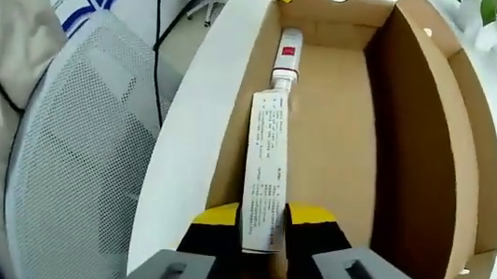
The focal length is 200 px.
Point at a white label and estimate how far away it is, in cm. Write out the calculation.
Pixel: (265, 179)
Edges: (246, 171), (286, 172)
Span in the image = √((286 - 246)² + (172 - 171)²) = 40 px
True span ≈ 2.6 cm
Depth = focal length × true span / span in the image = 200 × 2.6 / 40 = 13.0 cm
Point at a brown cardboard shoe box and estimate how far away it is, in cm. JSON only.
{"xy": [394, 147], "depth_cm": 16.2}
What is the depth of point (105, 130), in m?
0.189
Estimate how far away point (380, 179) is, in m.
0.163
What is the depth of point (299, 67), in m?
0.241
